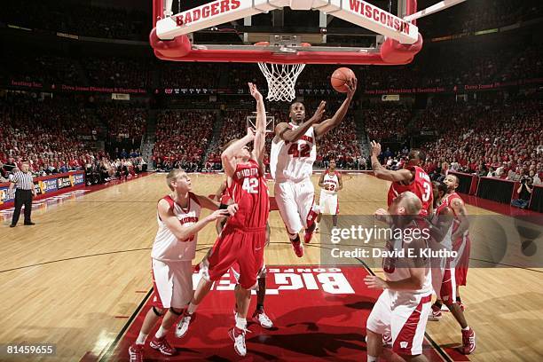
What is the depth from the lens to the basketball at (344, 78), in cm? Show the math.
Edge pixels: (343, 67), (343, 93)
Real span parallel to the image plane ≈ 28.5 cm
Apparent span = 93 - 67 = 26 px
Focal length ≈ 410 px
Distance from the camera = focal length * real span / apparent span = 410 * 28.5 / 26 = 449.4 cm
